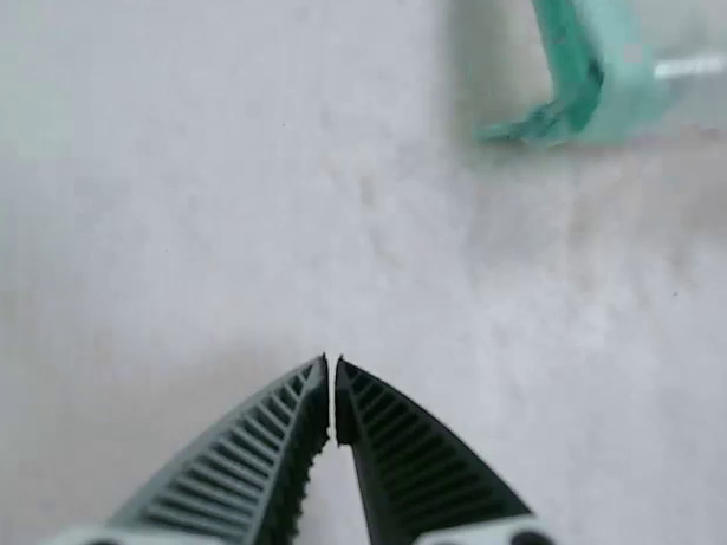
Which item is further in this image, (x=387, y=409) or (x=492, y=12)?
(x=492, y=12)

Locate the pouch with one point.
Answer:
(589, 93)

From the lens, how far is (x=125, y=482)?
184 mm

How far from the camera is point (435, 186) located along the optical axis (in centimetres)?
21.1

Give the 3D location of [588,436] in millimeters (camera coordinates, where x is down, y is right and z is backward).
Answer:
(53, 72, -173)

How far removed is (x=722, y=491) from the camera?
0.162 metres

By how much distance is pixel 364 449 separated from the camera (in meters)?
0.104

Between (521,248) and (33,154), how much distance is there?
0.215 metres

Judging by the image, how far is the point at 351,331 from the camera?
19.5cm

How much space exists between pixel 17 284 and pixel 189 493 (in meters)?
0.173

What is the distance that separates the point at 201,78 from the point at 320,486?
0.182 metres

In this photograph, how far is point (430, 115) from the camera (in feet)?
0.727

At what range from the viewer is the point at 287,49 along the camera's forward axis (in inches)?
9.52

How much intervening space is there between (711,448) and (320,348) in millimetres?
129

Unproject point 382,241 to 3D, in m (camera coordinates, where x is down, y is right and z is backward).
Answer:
(-0.012, 0.007, -0.205)

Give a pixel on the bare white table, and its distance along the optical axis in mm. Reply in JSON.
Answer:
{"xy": [158, 163], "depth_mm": 230}

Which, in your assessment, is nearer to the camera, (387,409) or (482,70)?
(387,409)

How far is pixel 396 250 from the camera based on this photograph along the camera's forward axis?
204mm

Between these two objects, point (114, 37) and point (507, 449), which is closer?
point (507, 449)
